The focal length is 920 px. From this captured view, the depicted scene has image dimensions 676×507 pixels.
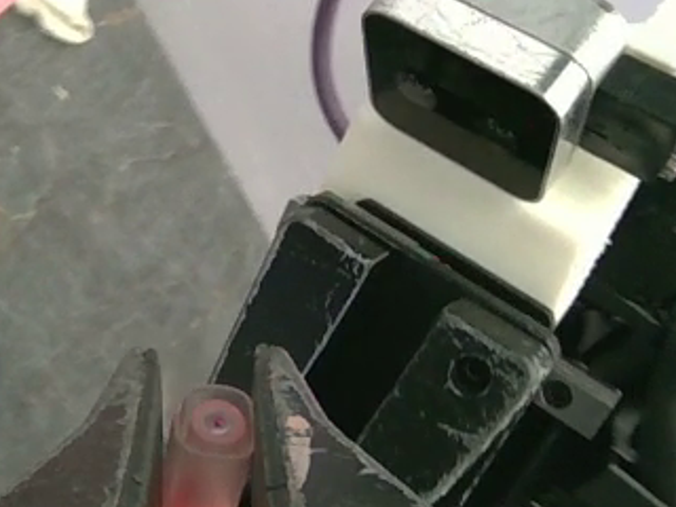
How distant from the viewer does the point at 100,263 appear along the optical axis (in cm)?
48.3

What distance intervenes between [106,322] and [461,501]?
0.311 m

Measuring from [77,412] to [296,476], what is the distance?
34.9cm

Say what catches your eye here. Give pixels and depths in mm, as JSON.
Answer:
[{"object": "pink cap", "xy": [218, 429], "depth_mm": 126}]

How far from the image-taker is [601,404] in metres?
0.190

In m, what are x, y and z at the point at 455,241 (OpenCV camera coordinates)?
(0.024, -0.002, 0.199)

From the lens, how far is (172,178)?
0.587 metres

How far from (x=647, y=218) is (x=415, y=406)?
0.096 m

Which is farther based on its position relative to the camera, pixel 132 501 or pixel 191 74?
pixel 191 74

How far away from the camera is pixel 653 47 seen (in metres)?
0.167

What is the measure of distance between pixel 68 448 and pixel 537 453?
0.127 metres

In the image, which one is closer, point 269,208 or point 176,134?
point 176,134

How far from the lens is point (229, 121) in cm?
68.9

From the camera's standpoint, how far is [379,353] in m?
0.194

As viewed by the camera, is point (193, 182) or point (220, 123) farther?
point (220, 123)

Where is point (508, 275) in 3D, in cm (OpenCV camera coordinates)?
(3.5, 0.5, 19.6)

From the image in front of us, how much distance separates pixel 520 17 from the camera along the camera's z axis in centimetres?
16.5

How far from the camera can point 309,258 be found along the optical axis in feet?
0.616
